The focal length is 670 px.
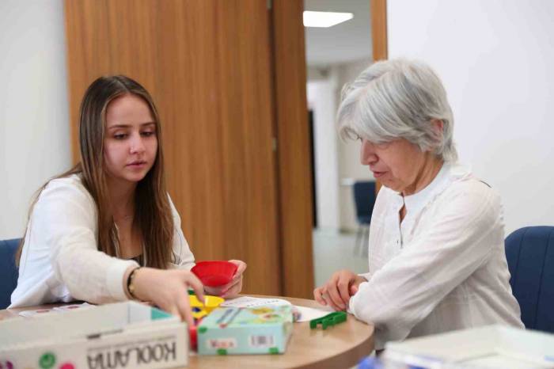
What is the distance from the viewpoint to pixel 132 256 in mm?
2053

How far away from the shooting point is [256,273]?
12.9 ft

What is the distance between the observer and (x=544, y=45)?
232 centimetres

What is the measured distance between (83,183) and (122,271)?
24.6 inches

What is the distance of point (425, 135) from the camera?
1609 mm

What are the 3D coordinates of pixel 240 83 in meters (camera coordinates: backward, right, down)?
(-3.80, -0.21, -0.58)

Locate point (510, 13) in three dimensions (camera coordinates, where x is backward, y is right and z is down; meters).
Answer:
(-2.43, 0.86, -0.63)

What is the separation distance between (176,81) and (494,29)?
1.72 metres

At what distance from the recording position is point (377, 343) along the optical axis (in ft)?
5.11

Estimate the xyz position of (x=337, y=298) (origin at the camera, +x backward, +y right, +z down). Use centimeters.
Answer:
(-165, 15, 28)

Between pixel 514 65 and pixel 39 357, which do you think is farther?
pixel 514 65

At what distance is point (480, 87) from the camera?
255 cm

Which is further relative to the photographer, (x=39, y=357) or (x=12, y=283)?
(x=12, y=283)

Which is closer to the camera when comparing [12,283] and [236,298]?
[236,298]

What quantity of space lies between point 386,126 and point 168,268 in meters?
0.89

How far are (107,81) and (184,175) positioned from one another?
160cm

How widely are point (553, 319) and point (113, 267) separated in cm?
124

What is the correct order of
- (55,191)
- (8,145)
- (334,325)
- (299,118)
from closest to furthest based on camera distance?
(334,325), (55,191), (8,145), (299,118)

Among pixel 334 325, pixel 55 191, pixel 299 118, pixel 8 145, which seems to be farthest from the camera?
pixel 299 118

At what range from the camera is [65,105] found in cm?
332

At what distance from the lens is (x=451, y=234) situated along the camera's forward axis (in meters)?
1.49

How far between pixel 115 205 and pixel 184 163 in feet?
4.89

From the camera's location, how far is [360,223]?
7898 millimetres
